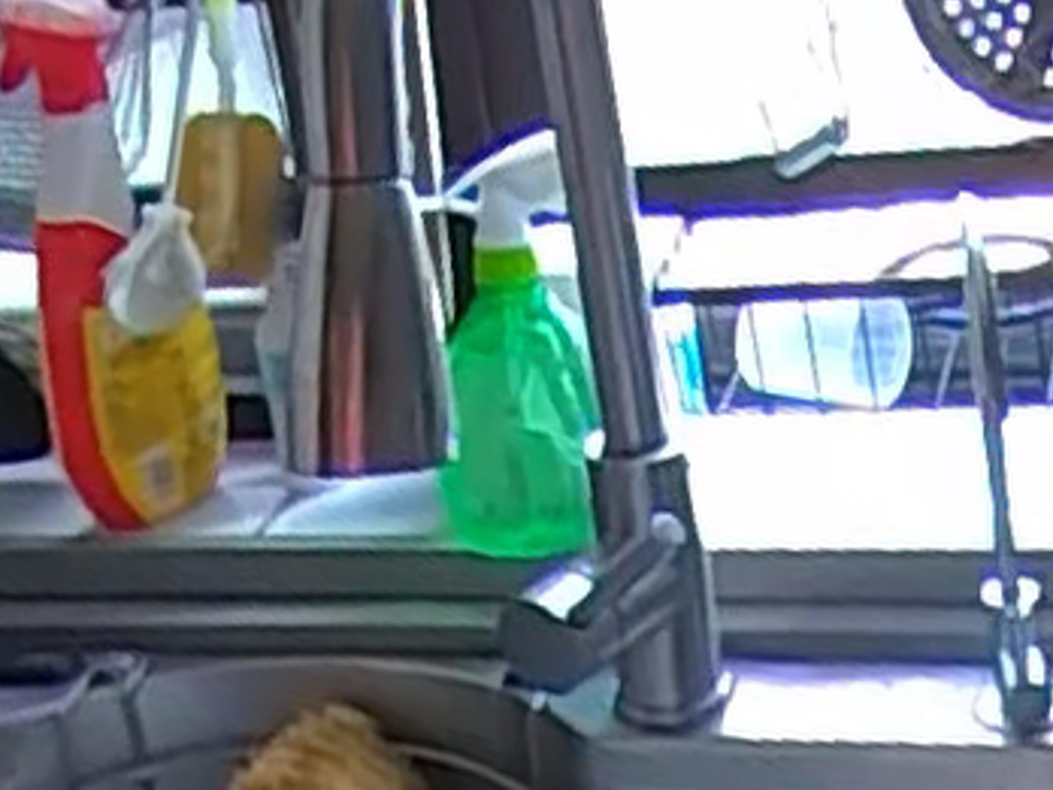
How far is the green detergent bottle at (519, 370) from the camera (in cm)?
97.5
